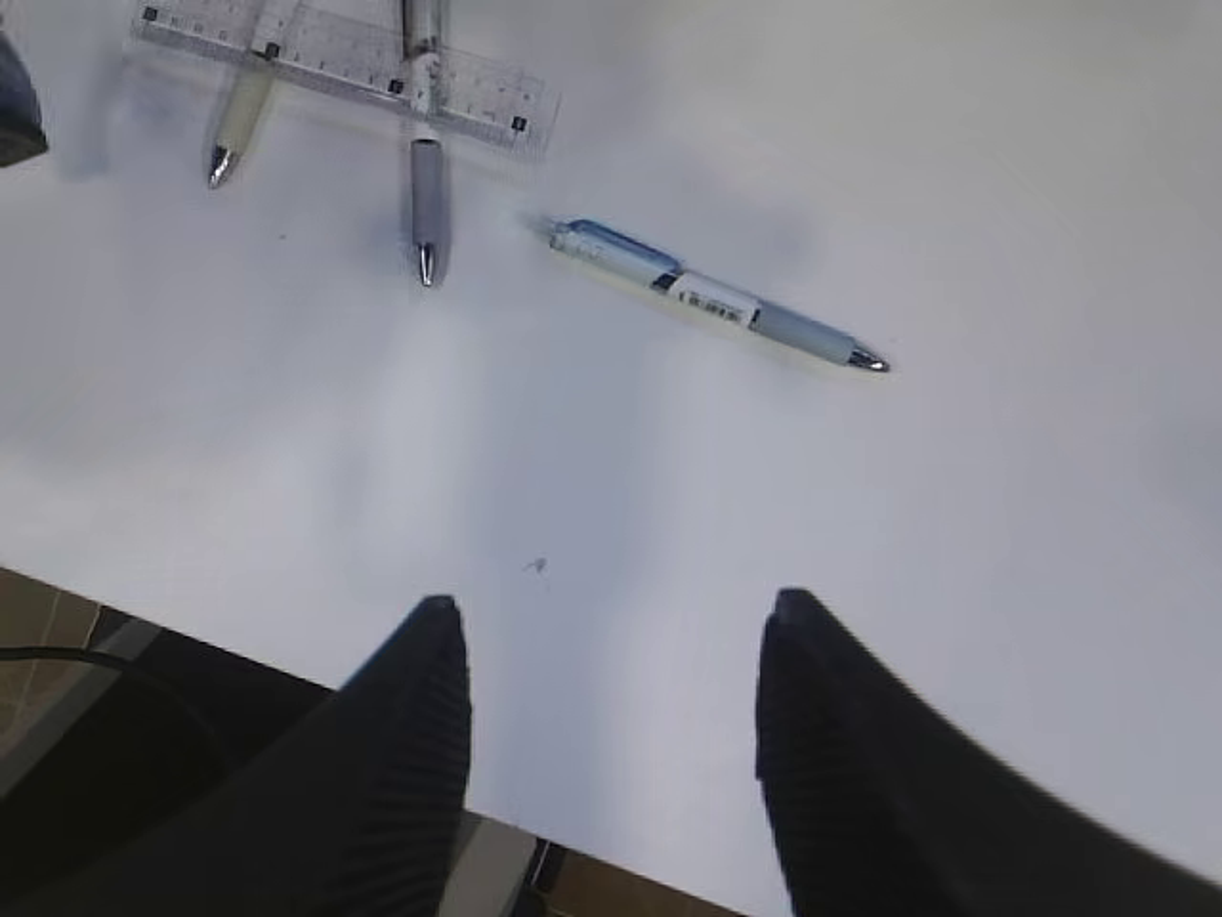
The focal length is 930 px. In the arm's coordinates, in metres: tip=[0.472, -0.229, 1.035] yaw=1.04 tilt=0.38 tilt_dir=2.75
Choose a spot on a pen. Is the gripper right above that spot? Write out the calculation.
Pen: pixel (583, 239)
Spot straight below the gripper: (629, 453)
Gap right in the picture ≈ -0.017 m
Gap up in the picture ≈ 0.083 m
Picture right, in the arm's axes = (cos(yaw), sin(yaw)) = (cos(1.04), sin(1.04)) = (0.506, 0.862)
Picture up, in the arm's axes = (-sin(yaw), cos(yaw)) = (-0.862, 0.506)
Move = gap right * picture right + gap up * picture up = -0.017 * (0.506, 0.862) + 0.083 * (-0.862, 0.506) = (-0.080, 0.027) m
Goal = tip + move = (0.472, -0.229) + (-0.080, 0.027) = (0.392, -0.202) m
Distance to move = sqrt((-0.080)^2 + 0.027^2) = 0.084 m
Lined up (within 0.02 m)? 0.084 >= 0.02, so no
